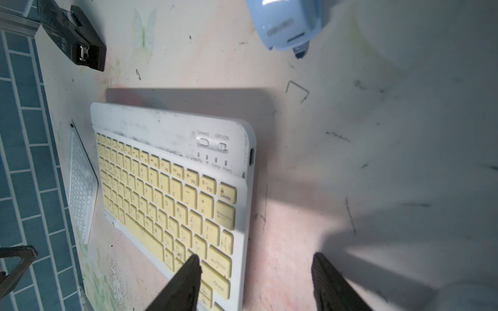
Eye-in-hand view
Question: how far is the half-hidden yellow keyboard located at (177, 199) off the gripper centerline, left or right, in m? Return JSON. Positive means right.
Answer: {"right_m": -0.060}

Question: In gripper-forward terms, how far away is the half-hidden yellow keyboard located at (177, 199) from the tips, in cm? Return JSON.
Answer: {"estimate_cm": 5.0}

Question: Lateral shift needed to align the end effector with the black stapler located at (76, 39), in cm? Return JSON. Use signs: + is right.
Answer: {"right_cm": -19.8}

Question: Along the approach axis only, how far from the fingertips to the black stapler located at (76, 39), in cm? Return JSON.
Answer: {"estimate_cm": 16.9}

